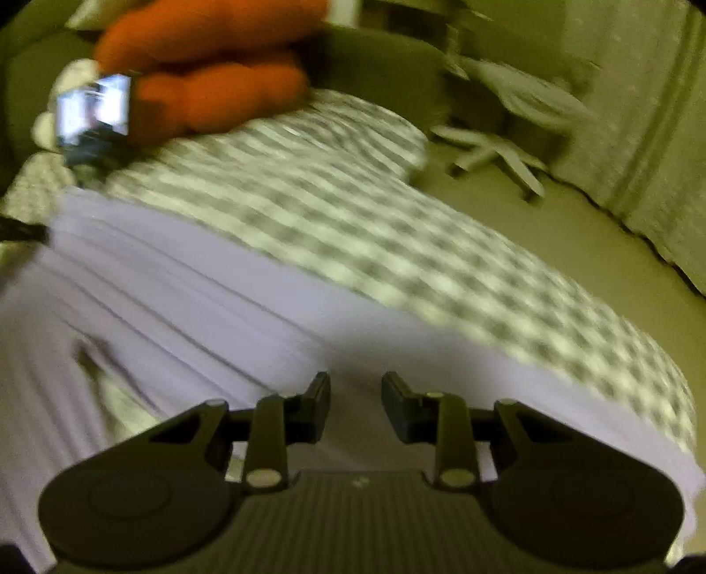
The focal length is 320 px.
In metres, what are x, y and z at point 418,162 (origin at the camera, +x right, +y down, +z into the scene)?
(0.087, -0.212, 0.458)

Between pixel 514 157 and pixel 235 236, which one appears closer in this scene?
pixel 235 236

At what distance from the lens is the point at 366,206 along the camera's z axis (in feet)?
0.944

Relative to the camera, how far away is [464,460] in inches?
2.32

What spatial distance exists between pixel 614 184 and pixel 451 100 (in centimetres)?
98.0

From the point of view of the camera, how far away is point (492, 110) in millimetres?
1193

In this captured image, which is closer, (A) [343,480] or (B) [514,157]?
(A) [343,480]

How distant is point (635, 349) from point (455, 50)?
4.521 feet

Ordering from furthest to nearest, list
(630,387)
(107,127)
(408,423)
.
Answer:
1. (107,127)
2. (630,387)
3. (408,423)

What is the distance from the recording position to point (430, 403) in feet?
0.319

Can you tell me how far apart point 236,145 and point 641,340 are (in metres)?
0.499

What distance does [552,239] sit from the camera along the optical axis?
1056 mm

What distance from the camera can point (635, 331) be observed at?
0.248m

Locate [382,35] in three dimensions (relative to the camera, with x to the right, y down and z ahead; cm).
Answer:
(3.6, -43.8, 40.4)

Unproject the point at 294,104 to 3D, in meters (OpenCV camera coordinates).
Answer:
(-0.102, -0.308, 0.435)

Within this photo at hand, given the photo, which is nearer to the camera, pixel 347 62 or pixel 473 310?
pixel 473 310

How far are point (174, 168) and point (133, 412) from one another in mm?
260

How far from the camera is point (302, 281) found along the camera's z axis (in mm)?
220

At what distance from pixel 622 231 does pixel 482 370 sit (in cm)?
170.1

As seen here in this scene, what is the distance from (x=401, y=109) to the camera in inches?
19.44

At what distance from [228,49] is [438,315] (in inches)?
17.11

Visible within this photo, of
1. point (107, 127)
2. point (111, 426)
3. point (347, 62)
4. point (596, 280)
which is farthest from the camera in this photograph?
point (596, 280)

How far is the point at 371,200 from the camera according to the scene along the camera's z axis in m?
0.295
